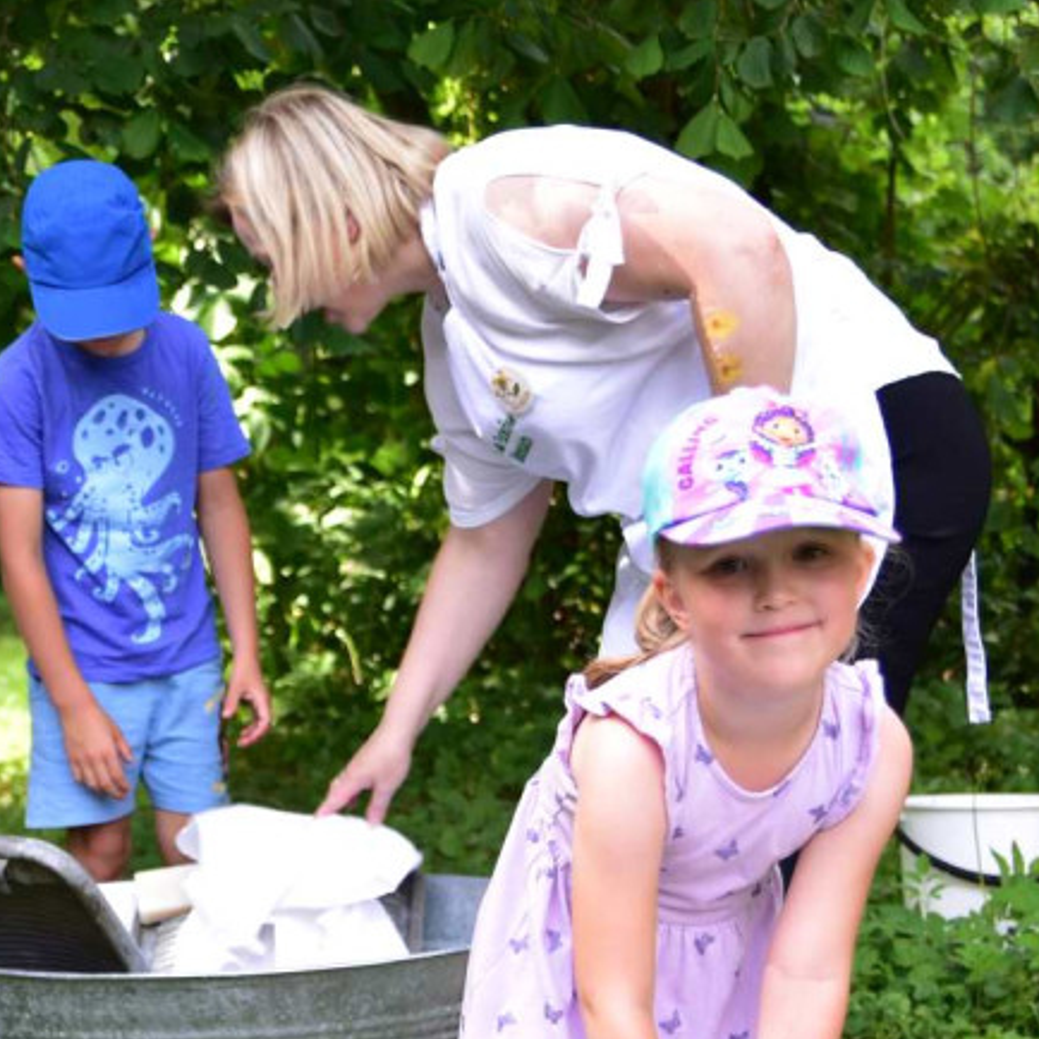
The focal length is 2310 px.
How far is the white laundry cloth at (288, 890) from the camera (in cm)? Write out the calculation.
Opposite edges: (184, 854), (421, 854)
Actual size ≈ 34.2 cm
Apparent size = 421 − 184 = 237 px
Distance from the camera = focal length × actual size ÷ apparent size = 2310 × 34.2 ÷ 237 = 333.3 cm
